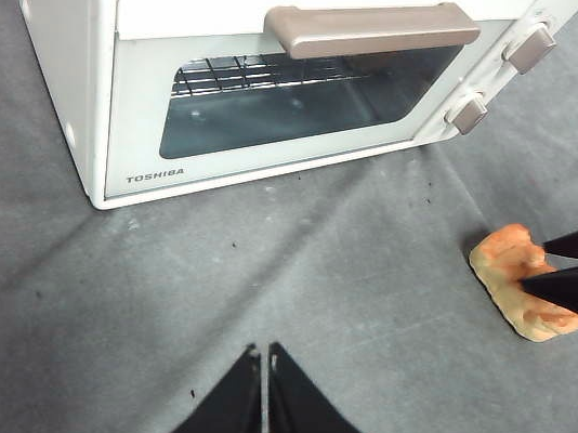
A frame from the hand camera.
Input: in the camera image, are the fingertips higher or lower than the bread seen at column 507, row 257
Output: lower
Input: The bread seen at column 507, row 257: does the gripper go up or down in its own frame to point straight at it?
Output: down
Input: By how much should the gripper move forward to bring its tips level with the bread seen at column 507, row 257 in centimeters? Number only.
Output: 28.9
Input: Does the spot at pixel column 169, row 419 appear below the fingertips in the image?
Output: yes
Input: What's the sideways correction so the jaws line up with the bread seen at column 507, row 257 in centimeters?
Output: right 21.3
